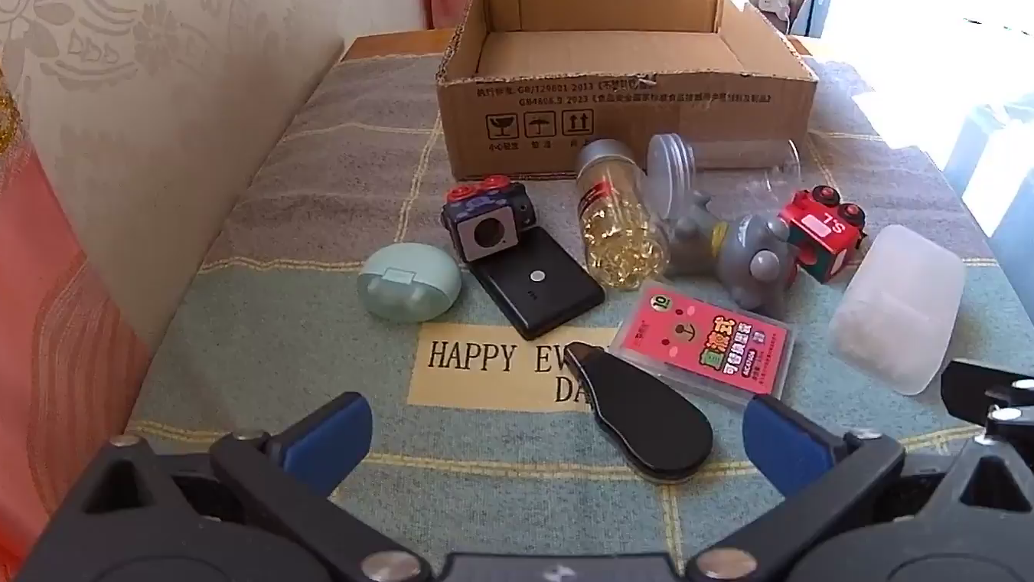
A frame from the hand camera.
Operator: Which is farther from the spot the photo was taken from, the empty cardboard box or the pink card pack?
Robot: empty cardboard box
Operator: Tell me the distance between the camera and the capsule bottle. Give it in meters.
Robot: 0.297
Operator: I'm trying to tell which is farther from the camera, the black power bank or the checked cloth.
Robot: black power bank
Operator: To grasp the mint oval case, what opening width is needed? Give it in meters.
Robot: 0.059
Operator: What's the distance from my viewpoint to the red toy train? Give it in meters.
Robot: 0.311
